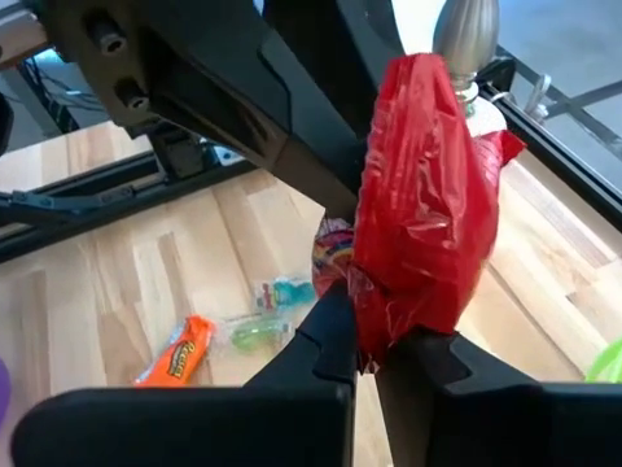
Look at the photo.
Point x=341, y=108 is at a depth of 9.8 centimetres.
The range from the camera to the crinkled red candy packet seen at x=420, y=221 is 7.4 centimetres.
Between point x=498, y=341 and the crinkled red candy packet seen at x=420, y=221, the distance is 32.0 centimetres.
